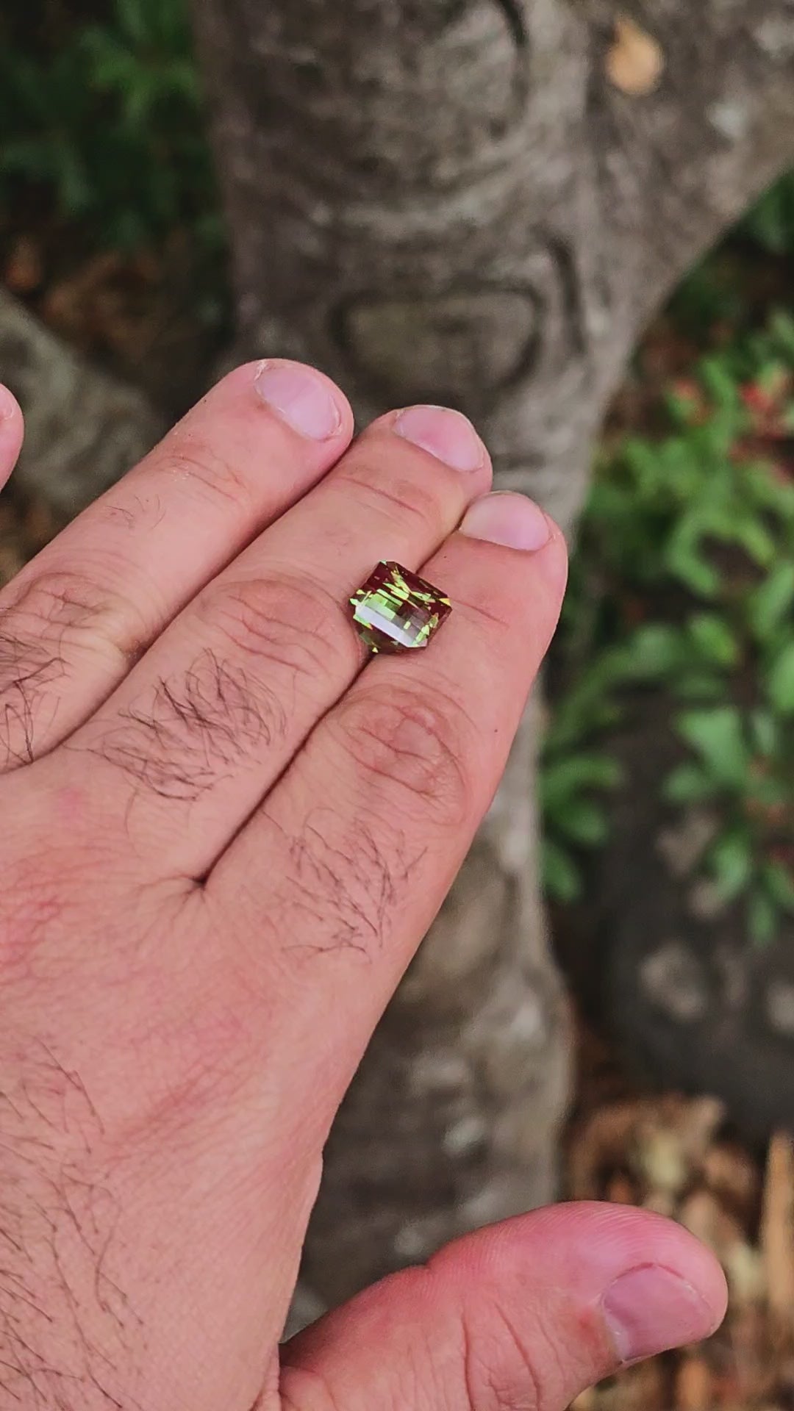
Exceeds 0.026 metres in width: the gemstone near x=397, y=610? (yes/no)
no
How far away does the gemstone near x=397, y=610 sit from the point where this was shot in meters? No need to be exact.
about 0.23 metres
